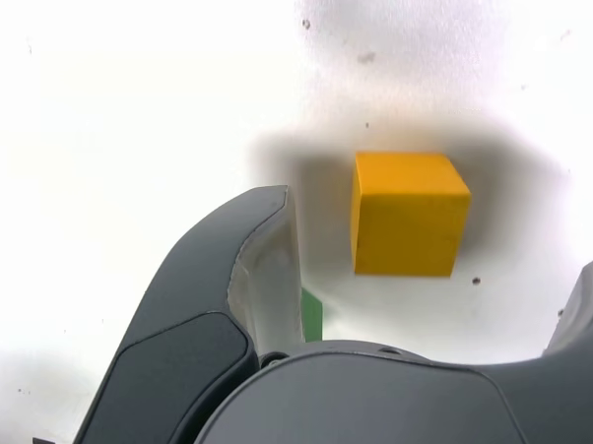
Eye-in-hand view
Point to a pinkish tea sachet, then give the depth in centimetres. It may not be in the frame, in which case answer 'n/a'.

n/a

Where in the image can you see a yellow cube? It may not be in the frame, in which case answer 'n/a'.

<411, 220>

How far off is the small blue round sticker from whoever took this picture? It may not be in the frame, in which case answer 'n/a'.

n/a

